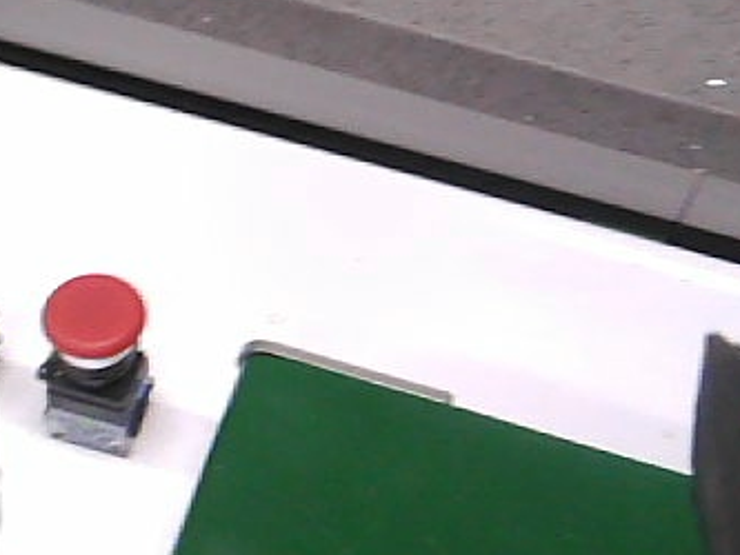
Q1. Suppose the image is mirrored across its vertical midline. Is the red button near (92, 318) then left or right of centre?
A. right
B. left
A1. A.

Q2. To keep the red button near (92, 318) in view, which half of the photo should you cover, the left or right?
A. left
B. right
A2. B.

